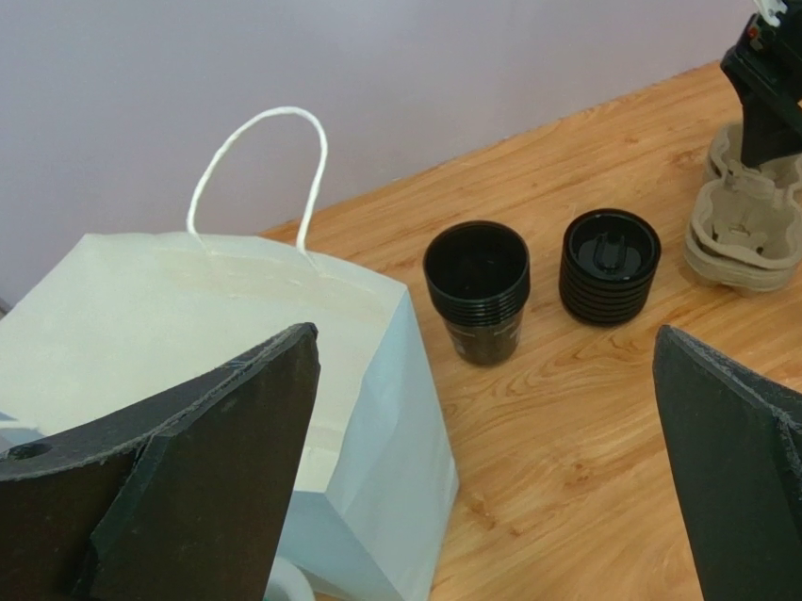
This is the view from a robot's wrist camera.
sideways move needed to align with the white bag at (x=150, y=305)?
21.8 cm to the left
How much further along its pointing direction must the tool tip go to reach the level of the white bag at (x=150, y=305)?
14.9 cm
